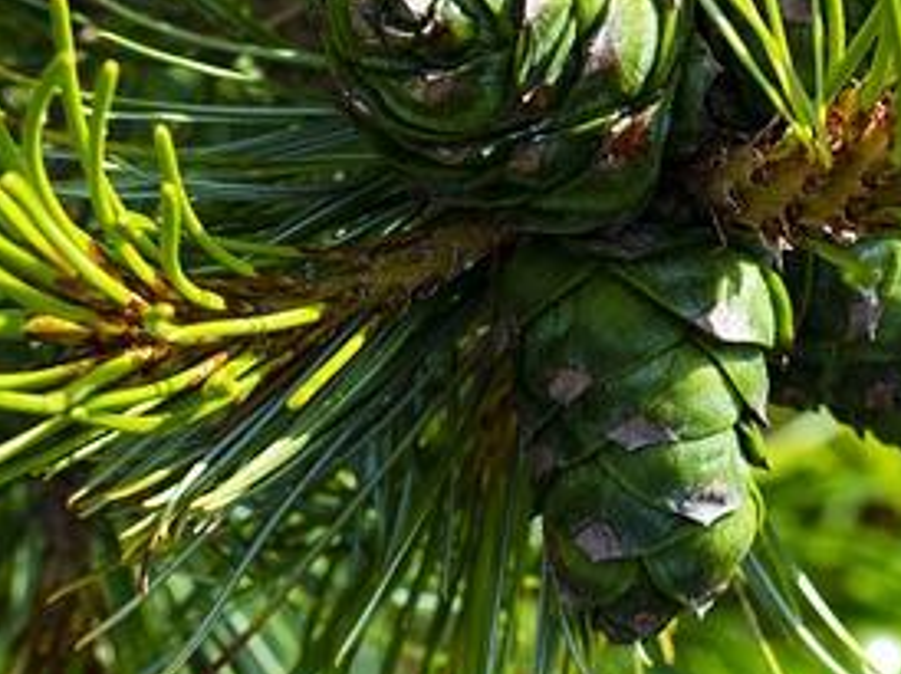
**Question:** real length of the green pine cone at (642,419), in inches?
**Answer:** 2.4 inches

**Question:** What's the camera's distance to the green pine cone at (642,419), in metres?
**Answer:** 0.491 metres

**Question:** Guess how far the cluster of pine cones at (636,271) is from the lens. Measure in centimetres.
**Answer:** 50.2 centimetres

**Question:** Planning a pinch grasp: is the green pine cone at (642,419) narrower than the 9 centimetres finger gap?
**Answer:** Yes

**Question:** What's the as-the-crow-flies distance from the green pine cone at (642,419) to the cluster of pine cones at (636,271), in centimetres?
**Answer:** 2.4 centimetres

